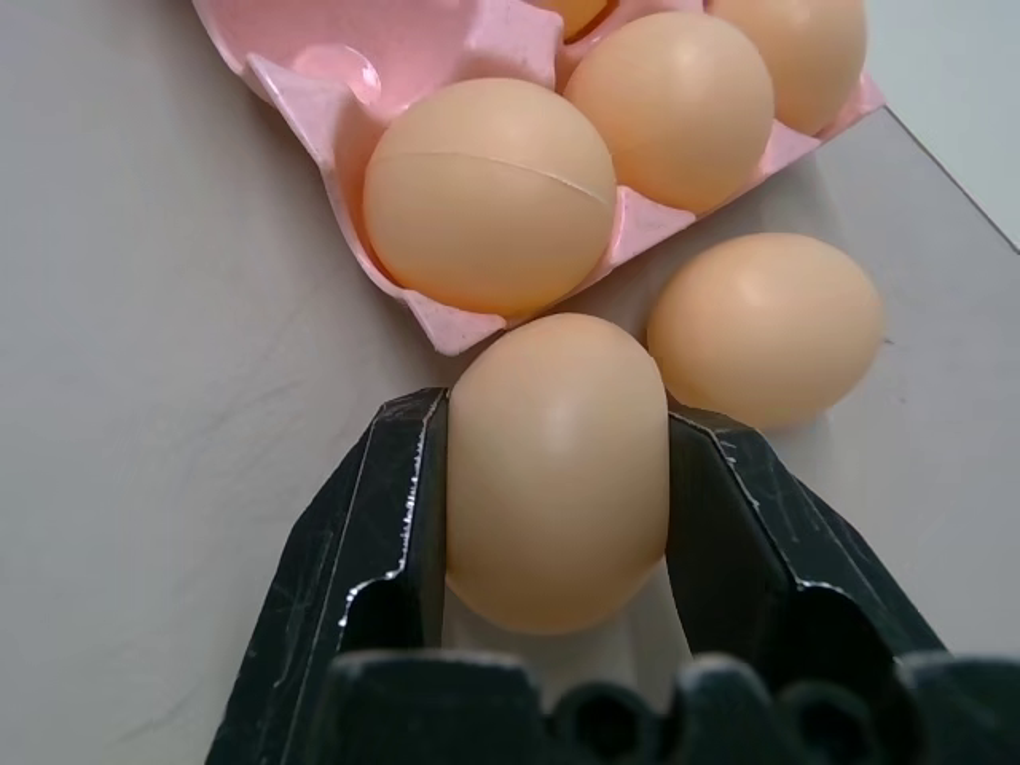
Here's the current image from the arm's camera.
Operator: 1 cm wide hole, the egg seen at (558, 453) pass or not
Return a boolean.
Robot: False
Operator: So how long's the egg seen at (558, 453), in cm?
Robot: 4.7
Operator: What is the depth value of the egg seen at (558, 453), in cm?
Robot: 8.1
